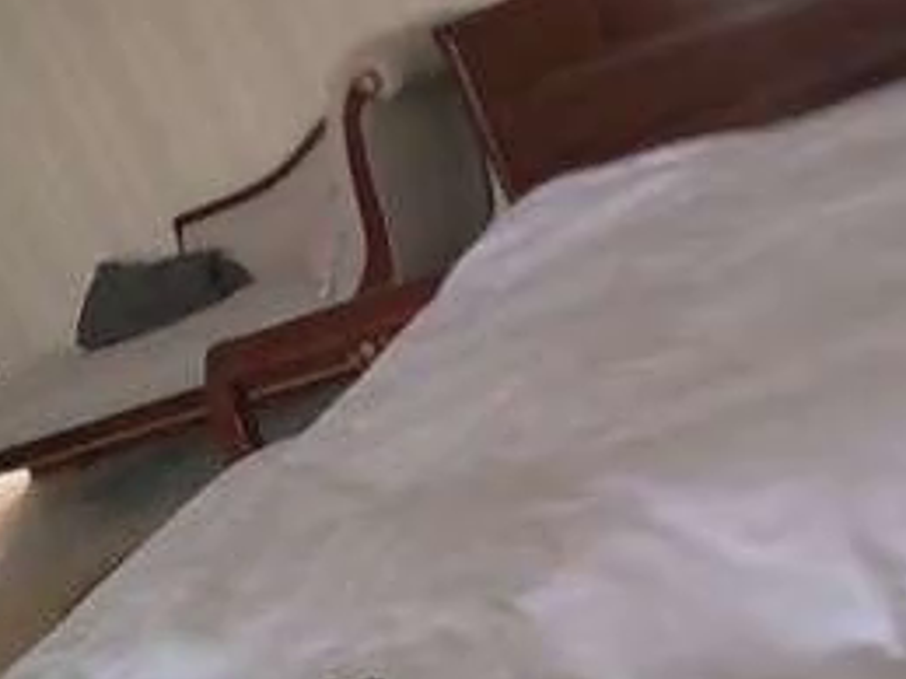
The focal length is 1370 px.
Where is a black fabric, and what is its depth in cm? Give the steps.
Position in the image: (131, 299)
Edges: (82, 311), (231, 261)
Apparent span = √((231 − 82)² + (311 − 261)²) = 157 px
Actual span ≈ 44.4 cm
Depth = focal length × actual span / apparent span = 1370 × 44.4 / 157 = 387.4 cm
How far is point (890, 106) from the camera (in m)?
1.516
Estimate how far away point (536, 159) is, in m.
3.324
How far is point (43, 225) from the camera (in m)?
4.203
